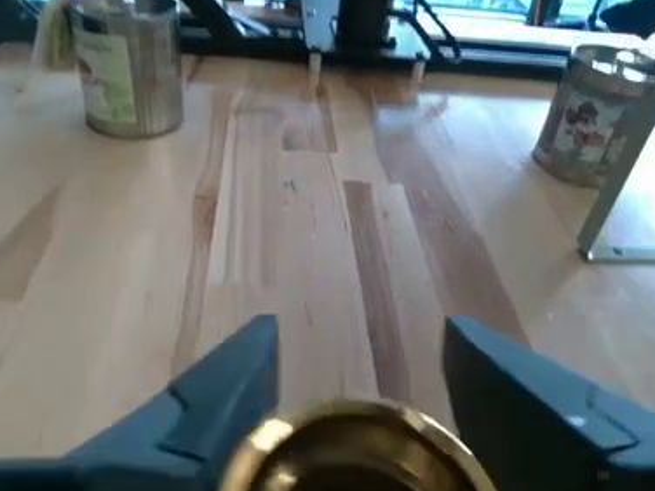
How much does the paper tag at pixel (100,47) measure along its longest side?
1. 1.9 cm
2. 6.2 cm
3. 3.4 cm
2. 6.2 cm

